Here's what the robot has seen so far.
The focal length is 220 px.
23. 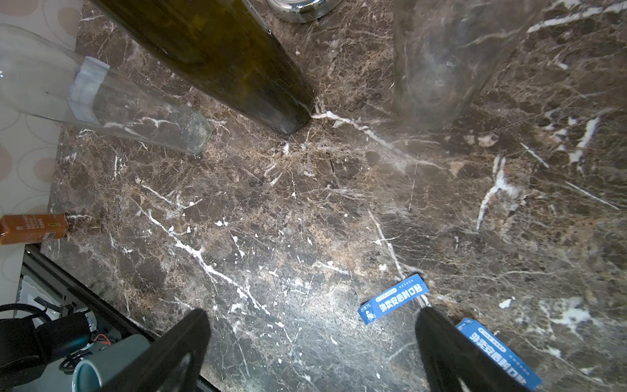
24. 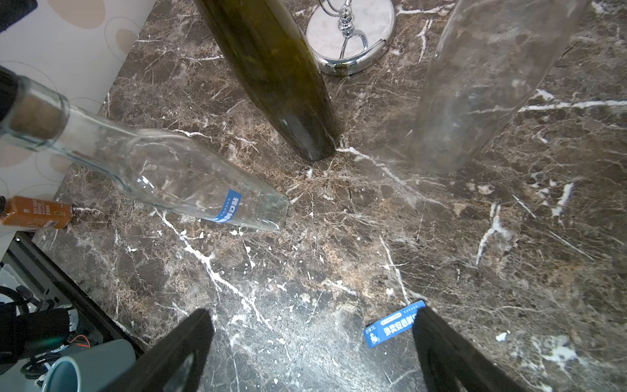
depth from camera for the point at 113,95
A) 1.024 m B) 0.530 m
B
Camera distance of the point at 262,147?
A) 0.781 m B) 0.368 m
B
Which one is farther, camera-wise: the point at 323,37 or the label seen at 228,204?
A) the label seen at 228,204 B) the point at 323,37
B
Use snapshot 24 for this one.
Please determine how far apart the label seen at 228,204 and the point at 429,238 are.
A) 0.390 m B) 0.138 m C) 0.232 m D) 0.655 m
C
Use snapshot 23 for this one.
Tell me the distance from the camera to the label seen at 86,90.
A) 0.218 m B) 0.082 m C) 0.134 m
A
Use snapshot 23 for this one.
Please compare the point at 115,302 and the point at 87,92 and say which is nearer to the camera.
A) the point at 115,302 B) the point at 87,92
B
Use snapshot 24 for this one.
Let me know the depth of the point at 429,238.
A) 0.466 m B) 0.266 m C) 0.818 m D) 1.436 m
B
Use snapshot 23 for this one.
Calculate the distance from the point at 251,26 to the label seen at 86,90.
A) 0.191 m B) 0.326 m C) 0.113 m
A
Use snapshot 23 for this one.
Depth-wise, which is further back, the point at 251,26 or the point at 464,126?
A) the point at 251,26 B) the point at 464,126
B
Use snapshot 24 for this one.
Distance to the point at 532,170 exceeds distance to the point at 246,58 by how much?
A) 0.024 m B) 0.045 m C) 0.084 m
C
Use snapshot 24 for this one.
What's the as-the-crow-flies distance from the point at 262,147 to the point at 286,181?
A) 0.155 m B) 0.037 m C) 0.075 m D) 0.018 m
C
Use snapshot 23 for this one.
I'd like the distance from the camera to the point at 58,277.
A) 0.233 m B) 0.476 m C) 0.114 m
B
